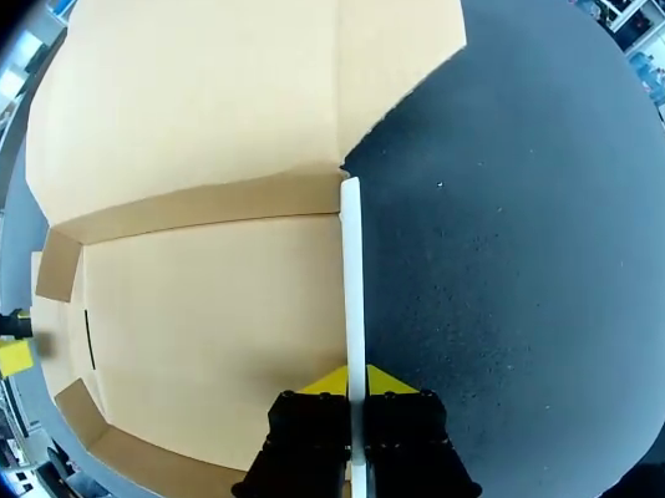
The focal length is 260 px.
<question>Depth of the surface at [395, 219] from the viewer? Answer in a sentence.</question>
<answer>The z-distance from the camera to the surface at [395, 219] is 111 millimetres.</answer>
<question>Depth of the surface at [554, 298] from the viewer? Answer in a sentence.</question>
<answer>The z-distance from the camera to the surface at [554, 298] is 99 millimetres.</answer>
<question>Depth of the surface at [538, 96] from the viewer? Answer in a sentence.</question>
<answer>The z-distance from the camera to the surface at [538, 96] is 111 millimetres.</answer>
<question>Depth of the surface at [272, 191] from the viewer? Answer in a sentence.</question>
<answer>The z-distance from the camera to the surface at [272, 191] is 108 millimetres.</answer>
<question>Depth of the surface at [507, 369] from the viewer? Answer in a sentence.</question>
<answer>The z-distance from the camera to the surface at [507, 369] is 98 millimetres.</answer>
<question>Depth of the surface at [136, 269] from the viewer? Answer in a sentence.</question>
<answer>The z-distance from the camera to the surface at [136, 269] is 114 millimetres.</answer>
